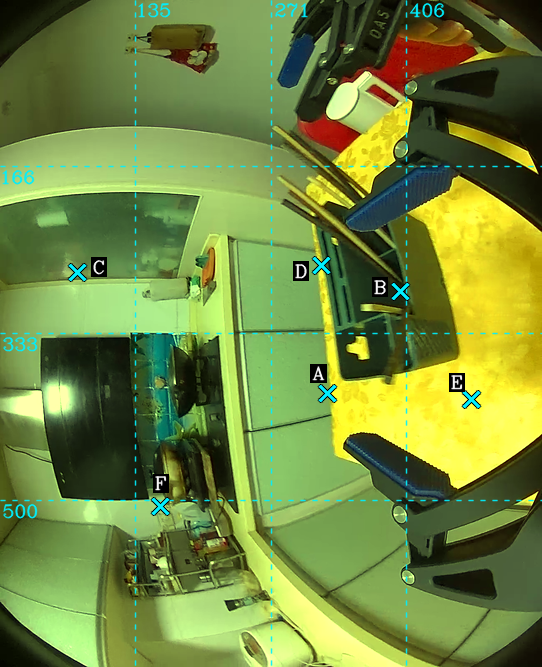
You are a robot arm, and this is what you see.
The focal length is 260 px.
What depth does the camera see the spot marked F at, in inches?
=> 43
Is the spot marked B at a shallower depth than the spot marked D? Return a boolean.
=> true
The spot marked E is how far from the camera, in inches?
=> 10
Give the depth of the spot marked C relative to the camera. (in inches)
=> 40
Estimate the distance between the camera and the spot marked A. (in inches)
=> 41
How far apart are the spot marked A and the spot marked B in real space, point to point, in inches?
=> 32
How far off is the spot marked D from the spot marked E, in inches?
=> 16
